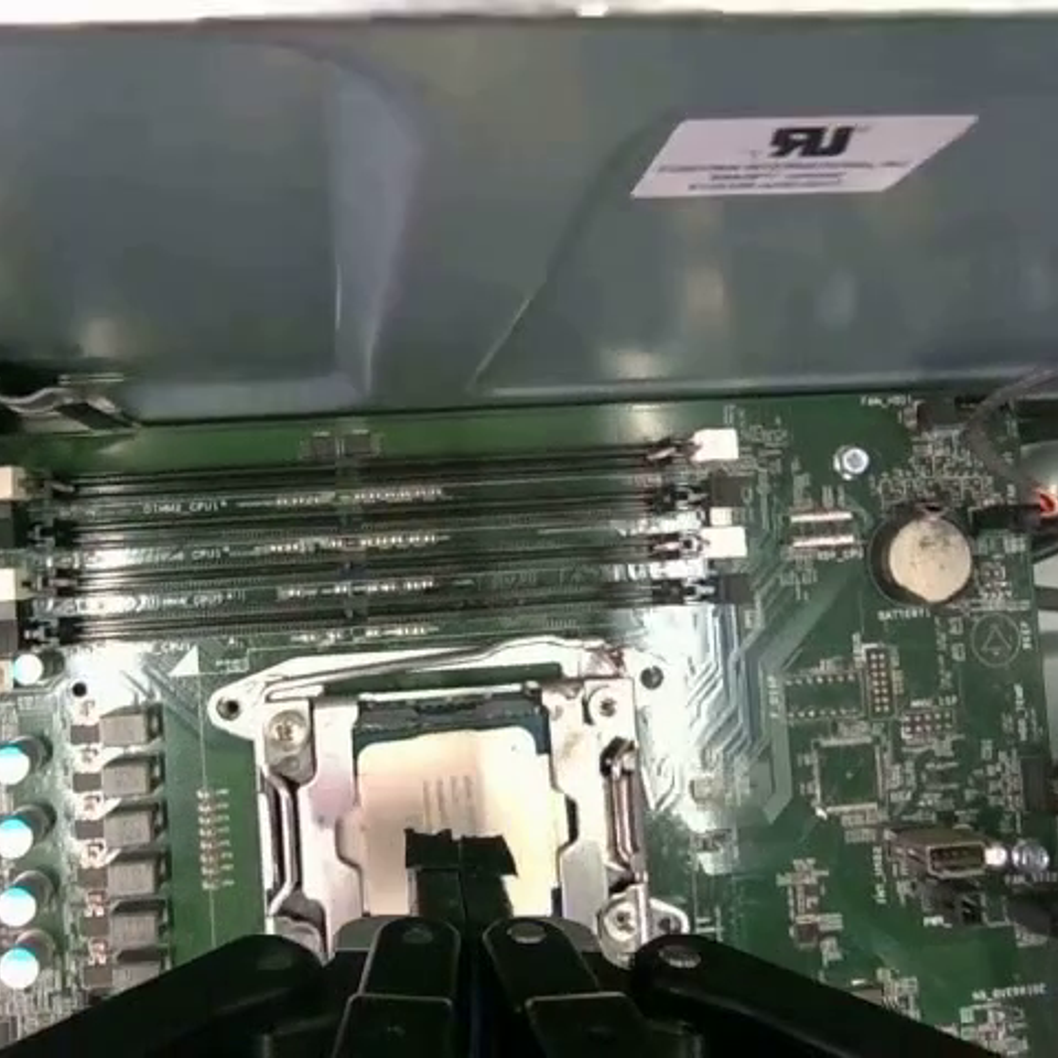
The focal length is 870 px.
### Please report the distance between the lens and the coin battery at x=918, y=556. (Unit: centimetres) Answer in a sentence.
The camera is separated from the coin battery at x=918, y=556 by 20.0 centimetres.

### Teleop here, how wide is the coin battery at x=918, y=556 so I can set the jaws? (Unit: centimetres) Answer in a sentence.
The real-world width of the coin battery at x=918, y=556 is close to 2.3 centimetres.

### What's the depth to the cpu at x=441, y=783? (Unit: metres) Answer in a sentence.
The cpu at x=441, y=783 appears at a camera distance of 0.187 metres.

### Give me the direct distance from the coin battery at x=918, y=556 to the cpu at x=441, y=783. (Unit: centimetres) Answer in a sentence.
Measured point to point, the coin battery at x=918, y=556 and the cpu at x=441, y=783 are 12.1 centimetres apart.

